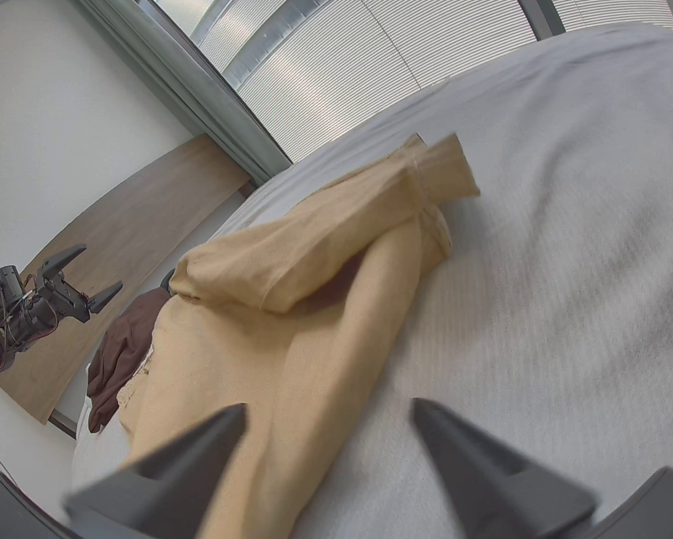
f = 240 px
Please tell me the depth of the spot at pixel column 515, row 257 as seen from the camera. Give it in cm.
Approx. 8.0 centimetres
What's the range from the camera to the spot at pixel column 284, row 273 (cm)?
Approx. 11.2 centimetres
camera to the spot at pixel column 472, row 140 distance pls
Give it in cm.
Approx. 17.4 centimetres
